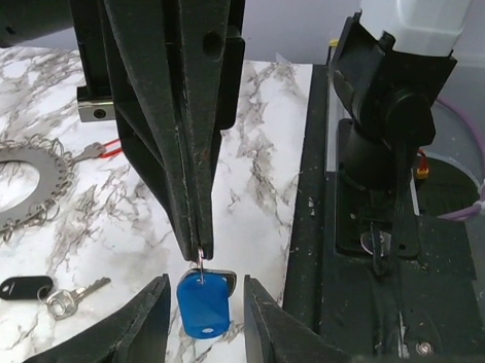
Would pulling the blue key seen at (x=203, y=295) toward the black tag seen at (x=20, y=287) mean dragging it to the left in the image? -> Yes.
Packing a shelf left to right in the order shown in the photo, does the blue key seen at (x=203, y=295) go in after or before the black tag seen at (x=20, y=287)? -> After.
